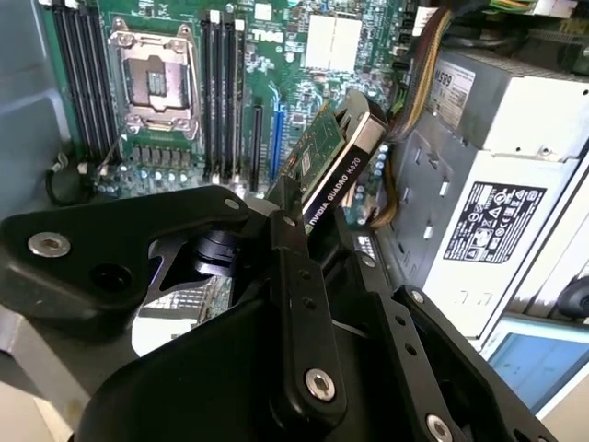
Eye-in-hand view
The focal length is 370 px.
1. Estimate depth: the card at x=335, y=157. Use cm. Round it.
13 cm
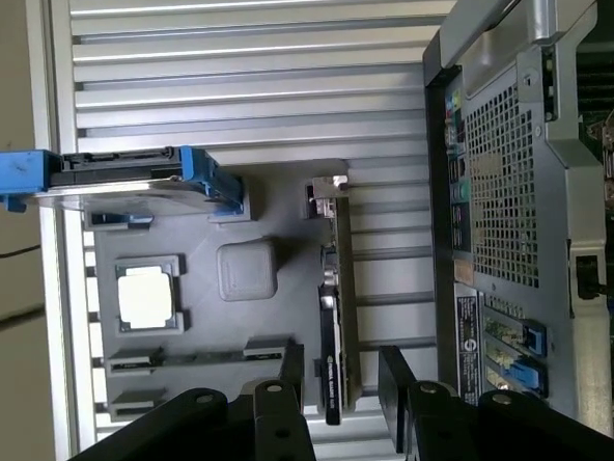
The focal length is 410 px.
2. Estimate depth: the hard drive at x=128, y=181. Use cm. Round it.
20 cm
